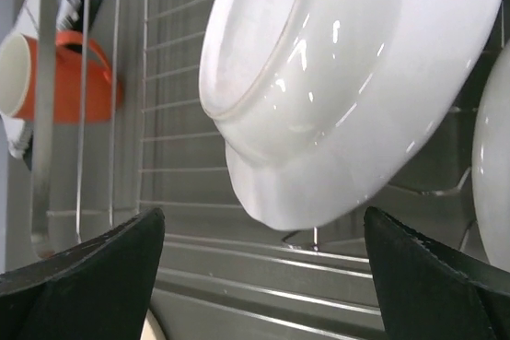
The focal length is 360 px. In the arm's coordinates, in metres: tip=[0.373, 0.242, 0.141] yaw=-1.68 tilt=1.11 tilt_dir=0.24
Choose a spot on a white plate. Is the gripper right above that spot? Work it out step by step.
White plate: pixel (347, 71)
Going straight down, the gripper lands at: (290, 214)
Offset right in the picture ~ 0.039 m
Offset up in the picture ~ 0.053 m
Picture right, in the arm's axes = (cos(yaw), sin(yaw)) = (cos(-1.68), sin(-1.68)) = (-0.109, -0.994)
Picture up, in the arm's axes = (-sin(yaw), cos(yaw)) = (0.994, -0.109)
Move = offset right * picture right + offset up * picture up = 0.039 * (-0.109, -0.994) + 0.053 * (0.994, -0.109) = (0.048, -0.045) m
Target = tip + move = (0.373, 0.242) + (0.048, -0.045) = (0.421, 0.197) m
Length of the move = sqrt(0.048**2 + (-0.045)**2) = 0.066 m
Lined up (within 0.02 m)? 0.066 >= 0.02, so no
